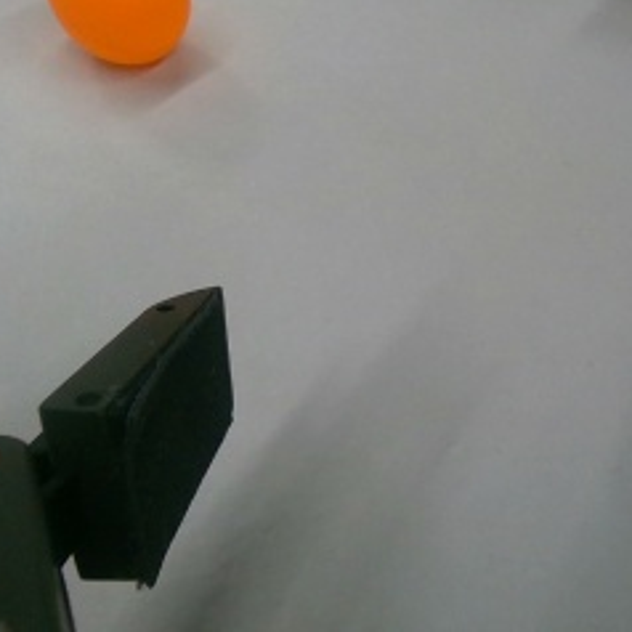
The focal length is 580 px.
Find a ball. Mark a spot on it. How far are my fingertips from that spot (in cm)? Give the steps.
Where the fingertips would meet: at (444, 323), depth ~ 11.2 cm
Ball: at (118, 25), depth ~ 16.5 cm
Ahead = object depth - fingertip depth = 16.5 - 11.2 = 5.3 cm
Right of the fingertips ~ -8.9 cm
Down from the fingertips ~ -8.5 cm
Distance = sqrt(ahead**2 + right**2 + down**2) = sqrt(5.3**2 + (-8.9)**2 + (-8.5)**2) = 13.4 cm
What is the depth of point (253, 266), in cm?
15.9
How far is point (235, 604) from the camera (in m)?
0.118
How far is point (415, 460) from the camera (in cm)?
14.1
